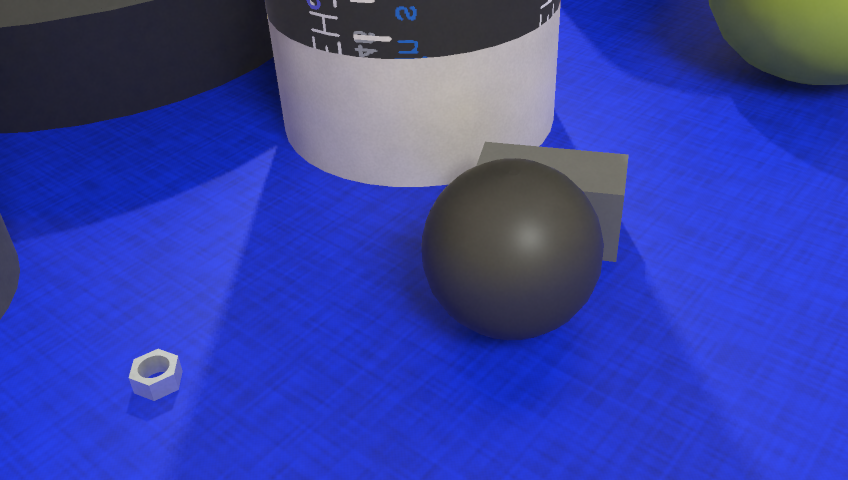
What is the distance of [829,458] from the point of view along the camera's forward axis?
0.163 meters

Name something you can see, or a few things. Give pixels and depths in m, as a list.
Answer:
- nut (152,367): 0.187 m

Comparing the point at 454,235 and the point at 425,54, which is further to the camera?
the point at 425,54

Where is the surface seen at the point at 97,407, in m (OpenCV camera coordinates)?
(-0.070, 0.036, 0.181)

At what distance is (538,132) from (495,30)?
4.4 centimetres

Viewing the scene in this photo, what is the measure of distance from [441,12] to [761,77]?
0.135m

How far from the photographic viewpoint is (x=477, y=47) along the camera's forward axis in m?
0.221

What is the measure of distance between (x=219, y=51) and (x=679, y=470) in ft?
0.659

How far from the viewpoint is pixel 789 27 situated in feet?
0.826

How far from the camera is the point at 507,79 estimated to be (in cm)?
23.2

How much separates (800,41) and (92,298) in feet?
0.699

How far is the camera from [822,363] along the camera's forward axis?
0.599ft

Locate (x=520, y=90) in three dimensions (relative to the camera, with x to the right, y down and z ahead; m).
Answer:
(0.027, -0.042, 0.238)

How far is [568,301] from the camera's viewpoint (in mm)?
173

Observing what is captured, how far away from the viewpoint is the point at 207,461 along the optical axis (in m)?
0.168

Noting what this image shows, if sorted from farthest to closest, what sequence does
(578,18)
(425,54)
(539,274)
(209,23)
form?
(578,18) → (209,23) → (425,54) → (539,274)

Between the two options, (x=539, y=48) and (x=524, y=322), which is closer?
(x=524, y=322)

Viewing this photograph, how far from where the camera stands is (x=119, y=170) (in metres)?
0.257
